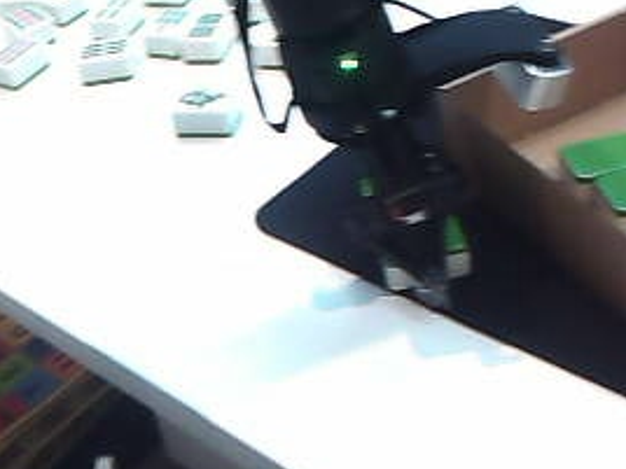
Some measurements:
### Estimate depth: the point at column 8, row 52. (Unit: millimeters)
833

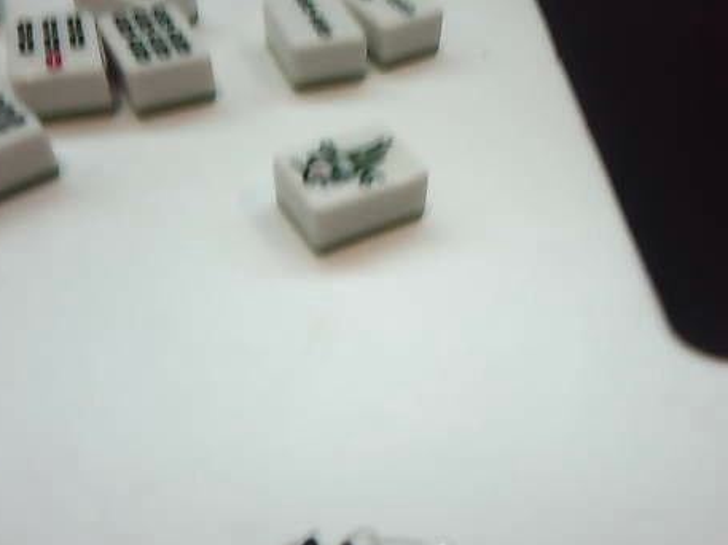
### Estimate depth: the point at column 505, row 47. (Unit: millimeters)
336

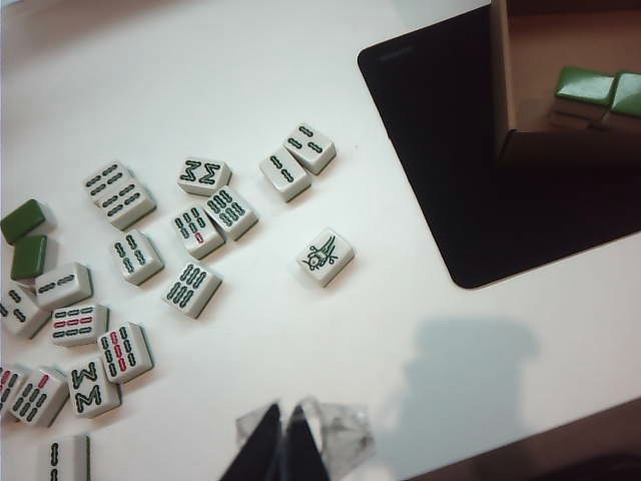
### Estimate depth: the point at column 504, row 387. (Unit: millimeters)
362

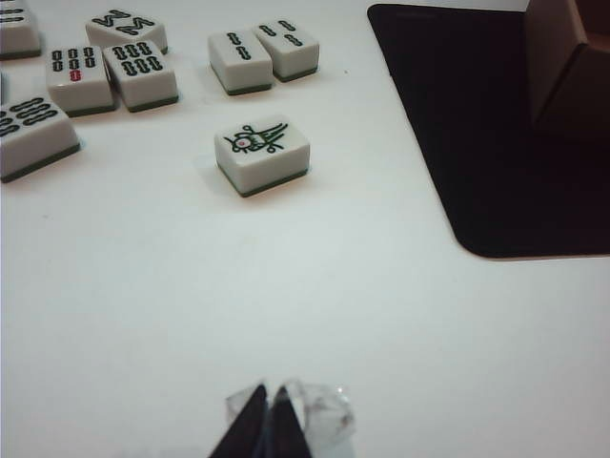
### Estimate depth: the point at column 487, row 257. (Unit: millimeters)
218

